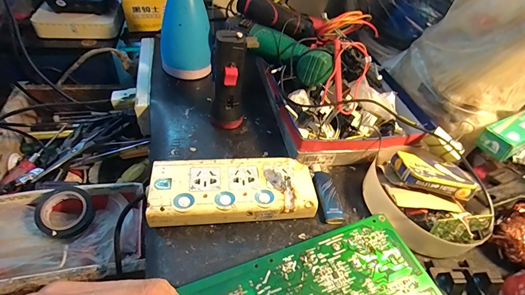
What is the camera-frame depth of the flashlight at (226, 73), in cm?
39.0
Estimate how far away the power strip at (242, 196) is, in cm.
33.3
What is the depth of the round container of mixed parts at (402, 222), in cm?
34.6
